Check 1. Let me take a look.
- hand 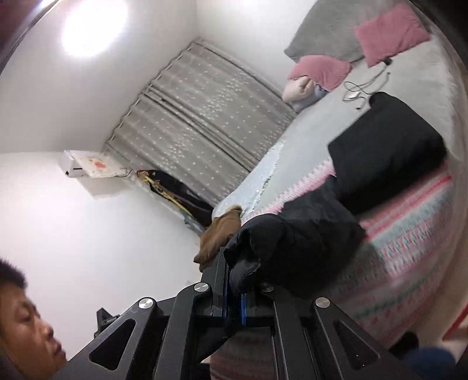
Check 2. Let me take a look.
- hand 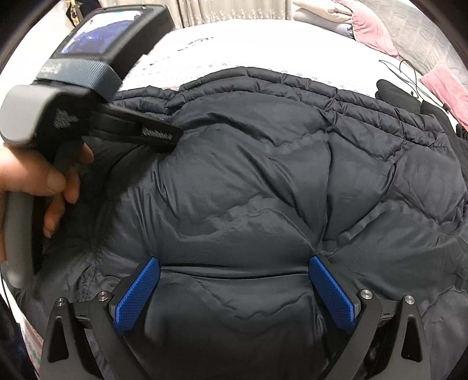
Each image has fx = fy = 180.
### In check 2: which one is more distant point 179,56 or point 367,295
point 179,56

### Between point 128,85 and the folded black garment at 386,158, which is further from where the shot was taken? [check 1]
point 128,85

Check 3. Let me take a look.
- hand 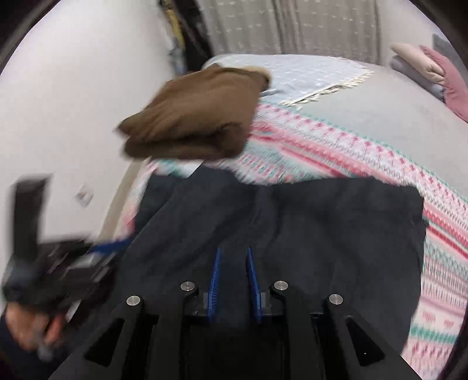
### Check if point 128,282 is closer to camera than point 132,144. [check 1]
yes

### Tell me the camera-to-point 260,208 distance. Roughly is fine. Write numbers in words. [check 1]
ninety-six centimetres

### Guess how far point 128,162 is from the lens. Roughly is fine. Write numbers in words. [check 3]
one hundred eight centimetres

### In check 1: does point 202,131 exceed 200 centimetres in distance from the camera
yes

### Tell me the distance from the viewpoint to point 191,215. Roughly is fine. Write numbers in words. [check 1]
three hundred one centimetres

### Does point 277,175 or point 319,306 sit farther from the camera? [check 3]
point 277,175

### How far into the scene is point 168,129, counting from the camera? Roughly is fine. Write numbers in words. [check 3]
thirty centimetres

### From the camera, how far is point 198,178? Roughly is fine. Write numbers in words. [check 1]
three hundred eight centimetres

